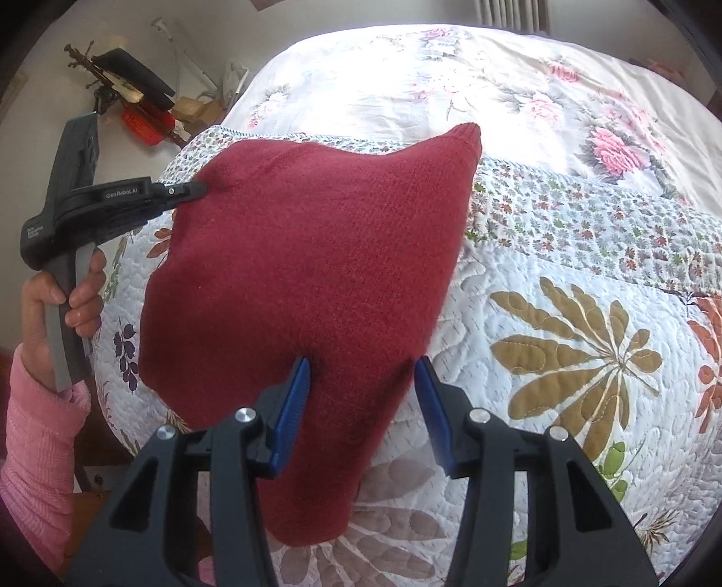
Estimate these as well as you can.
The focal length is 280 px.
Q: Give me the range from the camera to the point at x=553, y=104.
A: 39.6 cm
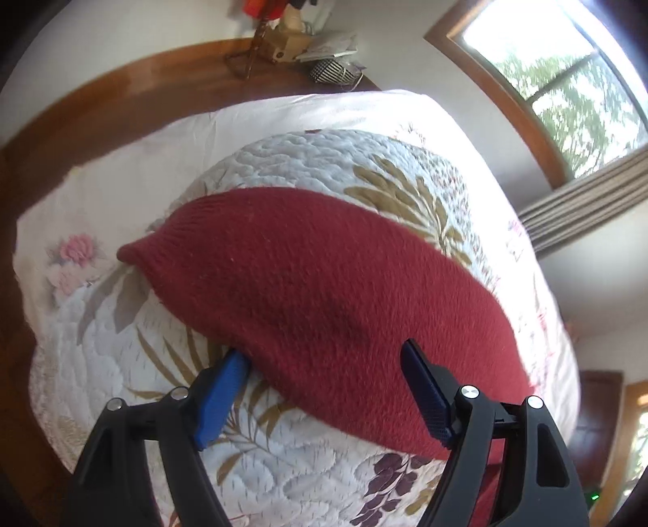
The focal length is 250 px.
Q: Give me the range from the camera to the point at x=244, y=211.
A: 13.5 cm
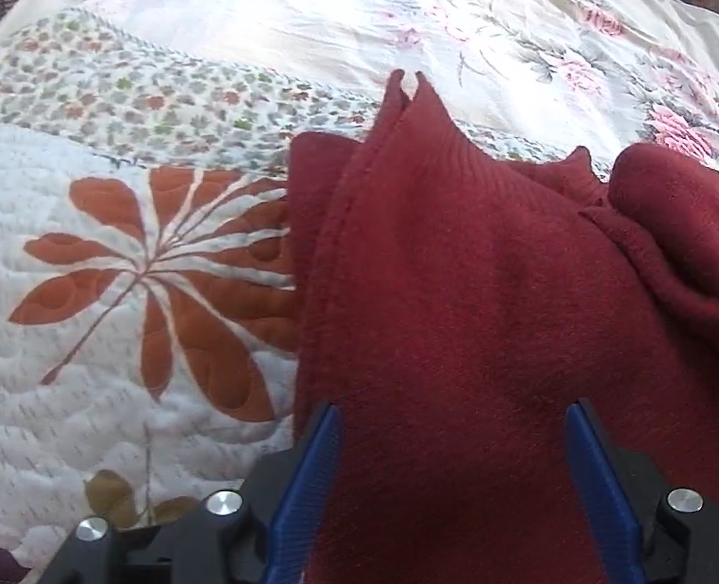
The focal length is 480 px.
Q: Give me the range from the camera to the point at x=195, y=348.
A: 18.7 cm
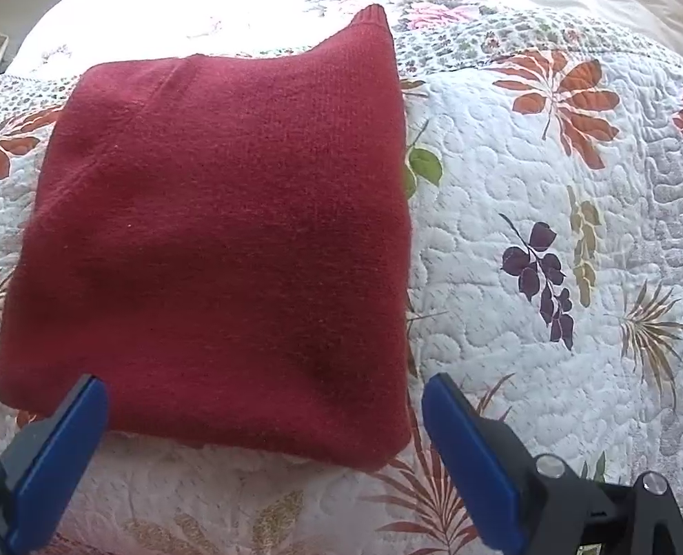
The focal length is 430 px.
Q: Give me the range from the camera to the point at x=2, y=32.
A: 156.0 cm
